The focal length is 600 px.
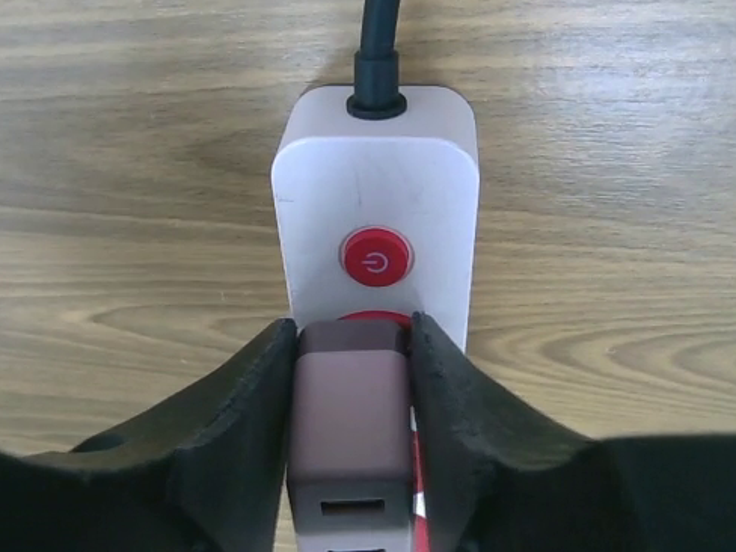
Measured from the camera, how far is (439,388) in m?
0.100

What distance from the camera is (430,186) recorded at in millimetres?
129

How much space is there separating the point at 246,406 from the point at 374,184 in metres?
0.057

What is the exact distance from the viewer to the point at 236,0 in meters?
0.137

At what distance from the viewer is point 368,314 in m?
0.150

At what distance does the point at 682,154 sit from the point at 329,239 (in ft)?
0.295

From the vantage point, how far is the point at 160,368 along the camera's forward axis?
0.225 metres

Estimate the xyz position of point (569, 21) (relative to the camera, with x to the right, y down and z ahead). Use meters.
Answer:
(0.045, -0.057, 0.130)

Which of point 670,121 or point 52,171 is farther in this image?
point 52,171

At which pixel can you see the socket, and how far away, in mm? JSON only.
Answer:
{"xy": [374, 198], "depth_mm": 132}

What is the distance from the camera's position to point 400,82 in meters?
0.144

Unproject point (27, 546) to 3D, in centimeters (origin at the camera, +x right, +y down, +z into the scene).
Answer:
(-2.5, 2.0, 4.5)

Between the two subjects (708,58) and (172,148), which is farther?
(172,148)

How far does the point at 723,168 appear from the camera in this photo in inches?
5.76

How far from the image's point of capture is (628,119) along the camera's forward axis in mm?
142

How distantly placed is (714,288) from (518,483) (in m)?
0.155

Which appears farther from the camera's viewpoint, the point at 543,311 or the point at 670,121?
the point at 543,311

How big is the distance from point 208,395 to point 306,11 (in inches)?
3.57
